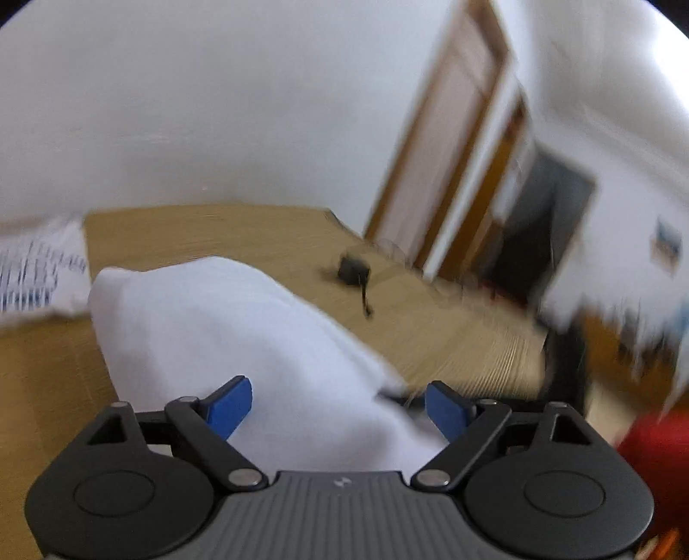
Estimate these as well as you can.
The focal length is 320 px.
Tell me the distance between the camera and the bamboo mat at (452, 332).
22.7 in
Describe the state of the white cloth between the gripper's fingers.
It is bunched up and raised off the surface rather than spread flat.
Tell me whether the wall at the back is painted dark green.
No, it's whitish.
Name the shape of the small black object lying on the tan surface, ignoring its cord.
Roughly a cube
